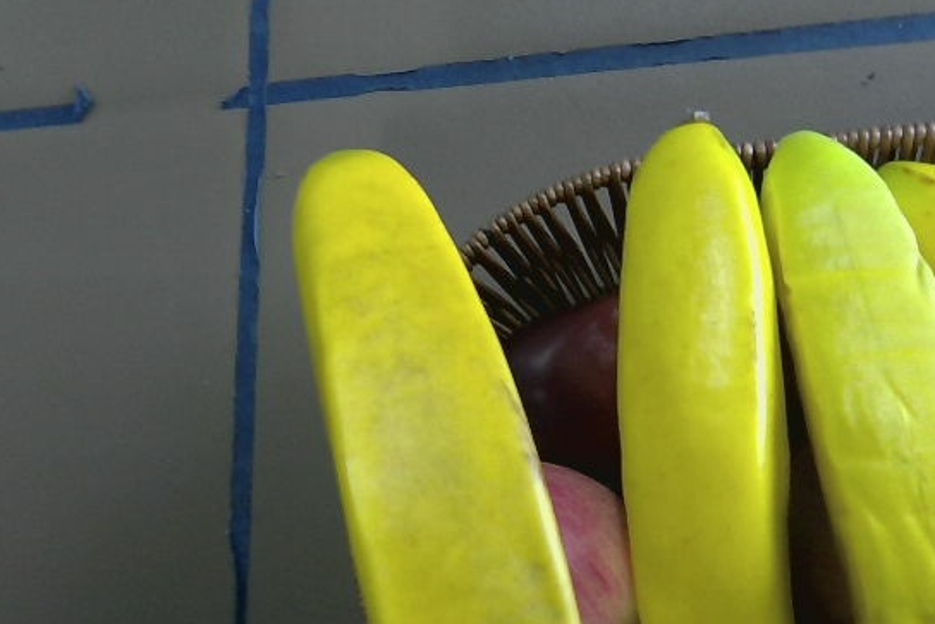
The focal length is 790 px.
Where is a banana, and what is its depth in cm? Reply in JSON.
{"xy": [698, 349], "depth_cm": 19.5}
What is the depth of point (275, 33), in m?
0.354
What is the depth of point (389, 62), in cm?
33.7
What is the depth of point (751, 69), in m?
0.297
